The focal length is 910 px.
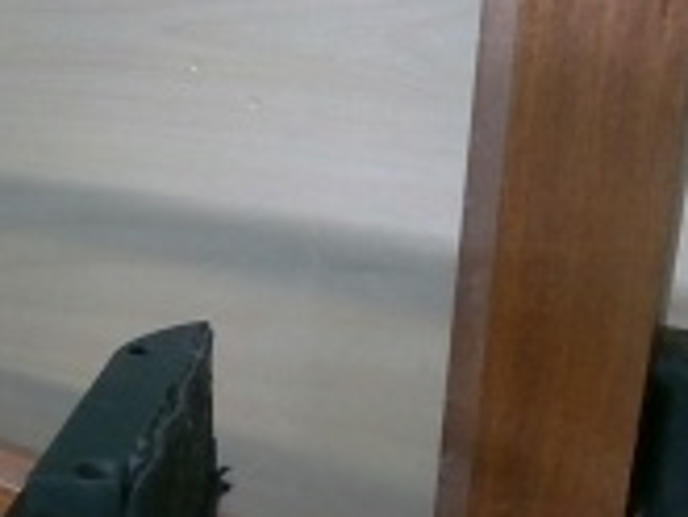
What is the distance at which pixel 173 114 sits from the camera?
0.257 metres

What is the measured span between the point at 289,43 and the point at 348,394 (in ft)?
0.344

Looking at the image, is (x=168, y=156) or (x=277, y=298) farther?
(x=168, y=156)

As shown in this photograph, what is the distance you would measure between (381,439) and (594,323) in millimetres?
113

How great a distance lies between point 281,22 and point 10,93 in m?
0.092

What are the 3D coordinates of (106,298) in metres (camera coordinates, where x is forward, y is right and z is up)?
(0.235, -0.062, -0.011)

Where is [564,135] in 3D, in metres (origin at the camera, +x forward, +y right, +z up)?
(0.084, 0.020, 0.011)

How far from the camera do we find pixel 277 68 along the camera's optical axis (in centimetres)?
25.0

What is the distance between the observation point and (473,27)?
23.3cm

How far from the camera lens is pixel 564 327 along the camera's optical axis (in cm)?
8.5

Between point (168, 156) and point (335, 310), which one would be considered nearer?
point (335, 310)

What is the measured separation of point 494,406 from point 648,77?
3.4 cm

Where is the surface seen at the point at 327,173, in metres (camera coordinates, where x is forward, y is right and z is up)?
(0.228, -0.004, 0.021)

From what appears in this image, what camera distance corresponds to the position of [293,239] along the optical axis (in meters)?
0.222

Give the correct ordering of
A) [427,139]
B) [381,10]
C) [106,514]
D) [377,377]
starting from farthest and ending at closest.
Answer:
1. [381,10]
2. [427,139]
3. [377,377]
4. [106,514]

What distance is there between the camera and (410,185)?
0.218 meters

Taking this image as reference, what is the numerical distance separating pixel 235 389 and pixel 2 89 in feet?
0.464

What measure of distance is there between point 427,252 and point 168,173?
8.0cm

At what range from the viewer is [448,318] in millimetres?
198

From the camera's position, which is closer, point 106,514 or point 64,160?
point 106,514

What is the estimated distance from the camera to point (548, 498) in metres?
0.087

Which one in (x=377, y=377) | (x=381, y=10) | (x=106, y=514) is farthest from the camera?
(x=381, y=10)

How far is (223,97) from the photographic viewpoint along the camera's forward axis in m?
0.253
